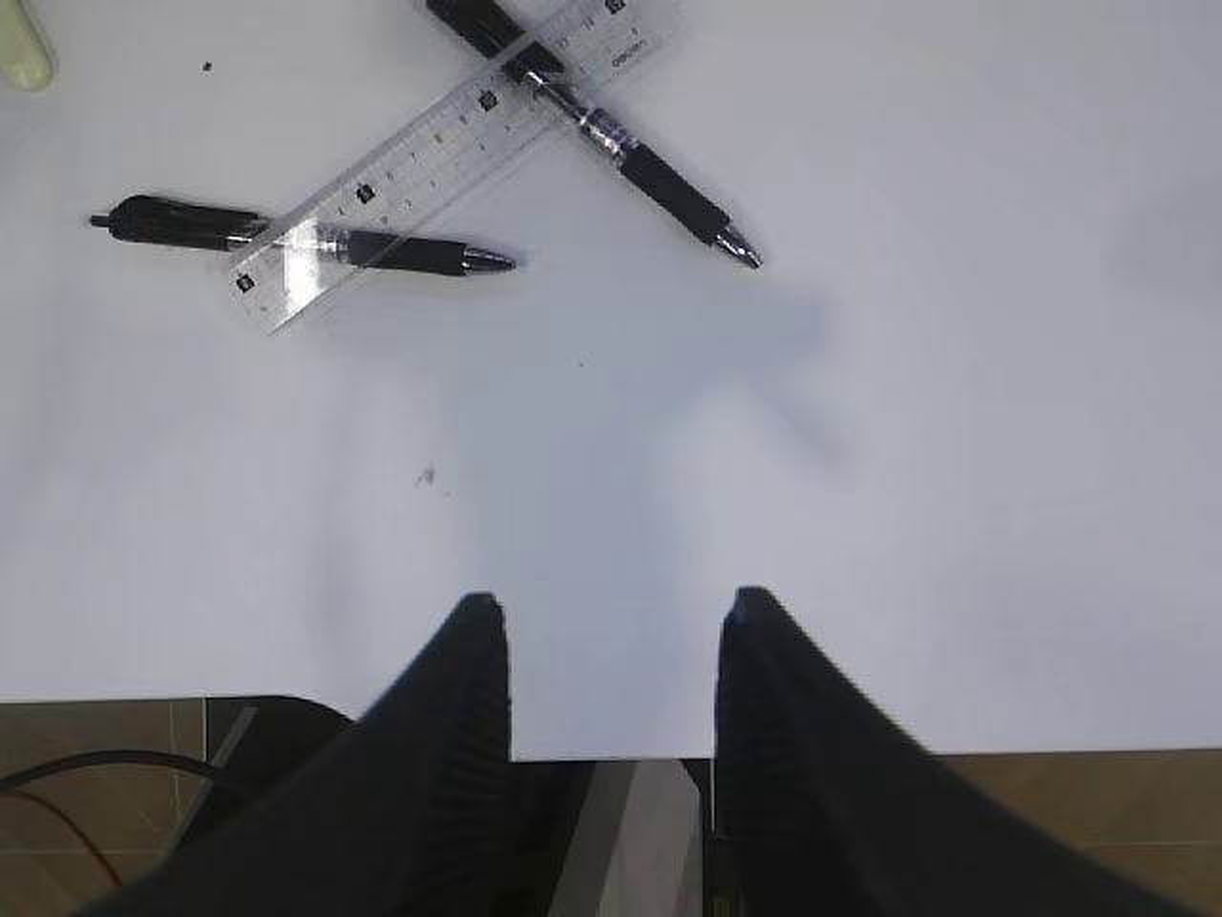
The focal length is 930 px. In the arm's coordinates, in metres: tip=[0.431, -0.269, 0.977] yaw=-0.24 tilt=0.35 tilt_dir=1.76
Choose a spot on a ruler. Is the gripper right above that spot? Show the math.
Ruler: pixel (489, 119)
Where the gripper would land: (679, 437)
Offset right in the image ~ -0.062 m
Offset up in the image ~ 0.101 m
Image right, in the arm's axes = (cos(yaw), sin(yaw)) = (cos(-0.24), sin(-0.24)) = (0.971, -0.238)
Image up, in the arm's axes = (-sin(yaw), cos(yaw)) = (0.238, 0.971)
Move = offset right * image right + offset up * image up = -0.062 * (0.971, -0.238) + 0.101 * (0.238, 0.971) = (-0.036, 0.113) m
Target = tip + move = (0.431, -0.269) + (-0.036, 0.113) = (0.395, -0.156) m
Length of the move = sqrt((-0.036)**2 + 0.113**2) = 0.119 m
Lined up (within 0.02 m)? 0.119 >= 0.02, so no
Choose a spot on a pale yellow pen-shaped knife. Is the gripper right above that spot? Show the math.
Pale yellow pen-shaped knife: pixel (23, 52)
Where the gripper would land: (679, 437)
Offset right in the image ~ -0.227 m
Offset up in the image ~ 0.130 m
Image right, in the arm's axes = (cos(yaw), sin(yaw)) = (cos(-0.24), sin(-0.24)) = (0.971, -0.238)
Image up, in the arm's axes = (-sin(yaw), cos(yaw)) = (0.238, 0.971)
Move = offset right * image right + offset up * image up = -0.227 * (0.971, -0.238) + 0.130 * (0.238, 0.971) = (-0.189, 0.180) m
Target = tip + move = (0.431, -0.269) + (-0.189, 0.180) = (0.242, -0.089) m
Length of the move = sqrt((-0.189)**2 + 0.180**2) = 0.261 m
Lined up (within 0.02 m)? 0.261 >= 0.02, so no
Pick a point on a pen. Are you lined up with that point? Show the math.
Pen: pixel (159, 220)
Where the gripper would land: (679, 437)
Offset right in the image ~ -0.175 m
Offset up in the image ~ 0.070 m
Image right, in the arm's axes = (cos(yaw), sin(yaw)) = (cos(-0.24), sin(-0.24)) = (0.971, -0.238)
Image up, in the arm's axes = (-sin(yaw), cos(yaw)) = (0.238, 0.971)
Move = offset right * image right + offset up * image up = -0.175 * (0.971, -0.238) + 0.070 * (0.238, 0.971) = (-0.153, 0.110) m
Target = tip + move = (0.431, -0.269) + (-0.153, 0.110) = (0.278, -0.159) m
Length of the move = sqrt((-0.153)**2 + 0.110**2) = 0.188 m
Lined up (within 0.02 m)? 0.188 >= 0.02, so no
